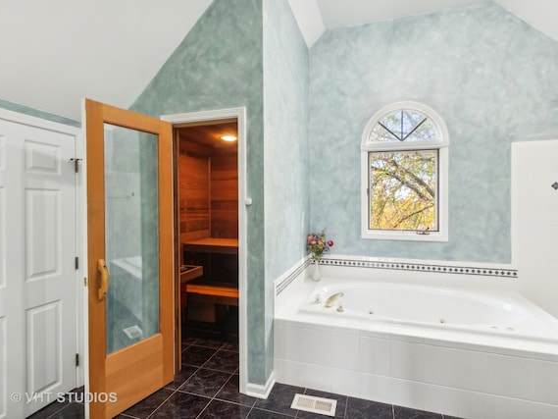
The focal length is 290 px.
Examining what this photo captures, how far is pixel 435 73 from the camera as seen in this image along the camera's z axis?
2.81m

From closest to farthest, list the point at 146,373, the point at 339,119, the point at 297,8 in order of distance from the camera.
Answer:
the point at 146,373
the point at 297,8
the point at 339,119

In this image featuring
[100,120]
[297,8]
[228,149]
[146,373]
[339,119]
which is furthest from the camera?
[228,149]

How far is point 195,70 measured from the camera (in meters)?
2.19

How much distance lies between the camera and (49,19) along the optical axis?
1673 millimetres

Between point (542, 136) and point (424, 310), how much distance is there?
1.93m

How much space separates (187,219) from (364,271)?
215cm

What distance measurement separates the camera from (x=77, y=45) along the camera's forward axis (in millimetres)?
1860

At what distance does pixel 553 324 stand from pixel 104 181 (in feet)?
10.5

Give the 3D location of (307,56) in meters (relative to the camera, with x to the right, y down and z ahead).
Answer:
(0.32, -1.68, 3.16)

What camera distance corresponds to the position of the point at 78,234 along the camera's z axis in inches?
84.6

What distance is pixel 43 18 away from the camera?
165cm

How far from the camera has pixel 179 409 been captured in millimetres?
1944

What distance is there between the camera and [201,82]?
2.17 metres

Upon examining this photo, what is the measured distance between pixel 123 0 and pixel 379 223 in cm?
281

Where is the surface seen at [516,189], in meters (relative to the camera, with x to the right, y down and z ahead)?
(2.22, -0.18, 2.60)

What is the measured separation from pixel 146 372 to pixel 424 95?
3.39m

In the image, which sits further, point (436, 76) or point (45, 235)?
point (436, 76)

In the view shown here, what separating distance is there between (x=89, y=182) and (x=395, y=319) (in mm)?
2203

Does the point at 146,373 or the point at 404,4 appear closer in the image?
the point at 146,373

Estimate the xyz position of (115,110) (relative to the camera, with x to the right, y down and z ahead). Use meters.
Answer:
(-1.01, -0.62, 1.84)

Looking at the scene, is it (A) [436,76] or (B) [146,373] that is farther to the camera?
(A) [436,76]

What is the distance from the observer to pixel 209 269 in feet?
11.6
